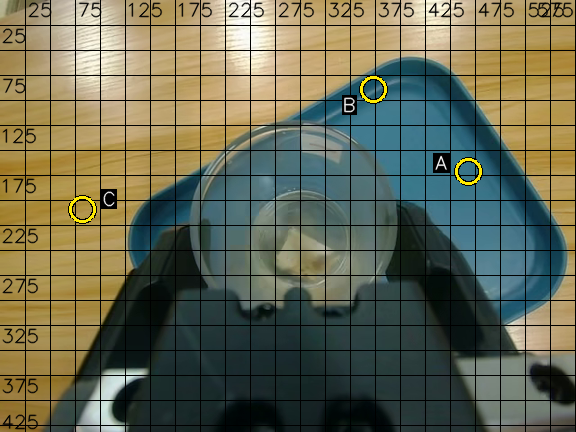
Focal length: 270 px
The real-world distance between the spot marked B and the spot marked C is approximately 23 centimetres.
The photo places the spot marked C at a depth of 21 centimetres.
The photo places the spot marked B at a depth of 18 centimetres.
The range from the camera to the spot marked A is 17 centimetres.
